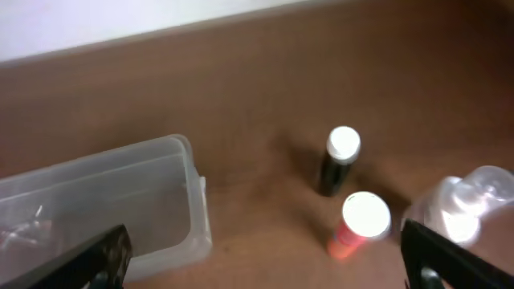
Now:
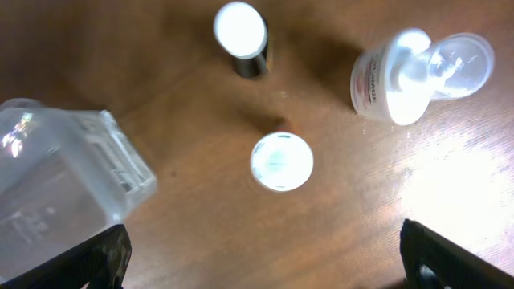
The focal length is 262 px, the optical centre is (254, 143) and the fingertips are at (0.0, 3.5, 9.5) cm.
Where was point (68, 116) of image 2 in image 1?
[194, 164]
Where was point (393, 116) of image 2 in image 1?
[449, 231]
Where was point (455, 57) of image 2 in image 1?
[490, 180]
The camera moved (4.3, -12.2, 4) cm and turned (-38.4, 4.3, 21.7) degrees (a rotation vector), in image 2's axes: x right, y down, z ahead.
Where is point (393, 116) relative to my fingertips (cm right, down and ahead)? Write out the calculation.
In image 1: (449, 231)
Lens distortion: small
Without the rotation = (449, 231) rotated by (38.4, -4.3, -21.7) degrees = (422, -28)
Disparity in y = -28 - 116 = -144 px
Pixels from centre = -28 - 143 = -171 px
Depth = (focal length * move down - pixels from centre * move ahead) / disparity = (262 * (-12.2) - (-171) * 4) / (-144) = (-3196.4 - (-684)) / (-144) = -2512.4 / (-144) = 17.4 cm
Right of the camera = (x - centre x) * depth / focal length = (393 - 254) * 17.4 / 262 = 9.2 cm
Down from the camera = (y - centre y) * depth / focal length = (116 - 143) * 17.4 / 262 = -1.8 cm
From the fingertips = (right, down, depth) - fingertips = (9.2, -1.8, 17.4) - (0.0, 3.5, 9.5) = (9.2, -5.3, 7.9) cm
Between the fingers? no
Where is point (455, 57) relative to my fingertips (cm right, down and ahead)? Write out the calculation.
In image 1: (490, 180)
Lens distortion: small
Without the rotation = (490, 180) rotated by (38.4, -4.3, -21.7) degrees = (475, -118)
Disparity in y = -118 - 57 = -175 px
Pixels from centre = -118 - 143 = -261 px
Depth = (focal length * move down - pixels from centre * move ahead) / disparity = (262 * (-12.2) - (-261) * 4) / (-175) = (-3196.4 - (-1044)) / (-175) = -2152.4 / (-175) = 12.3 cm
Right of the camera ≈ 9.6 cm
Down from the camera ≈ -4.1 cm
From the fingertips = (right, down, depth) - fingertips = (9.6, -4.1, 12.3) - (0.0, 3.5, 9.5) = (9.6, -7.6, 2.8) cm
Between the fingers? no
